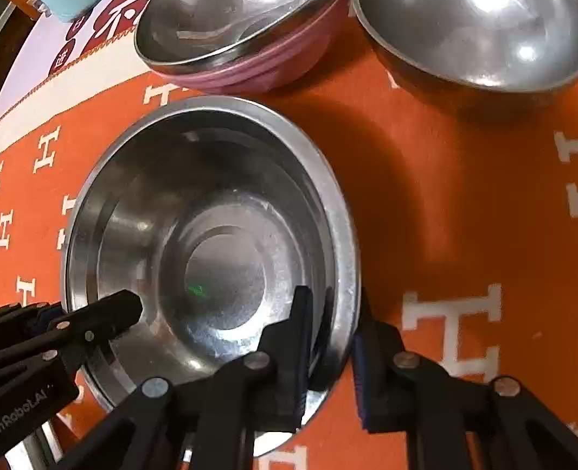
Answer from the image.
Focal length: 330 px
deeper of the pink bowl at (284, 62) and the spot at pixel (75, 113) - the spot at pixel (75, 113)
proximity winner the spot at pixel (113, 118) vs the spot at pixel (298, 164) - the spot at pixel (298, 164)
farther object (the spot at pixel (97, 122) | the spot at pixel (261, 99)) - the spot at pixel (97, 122)
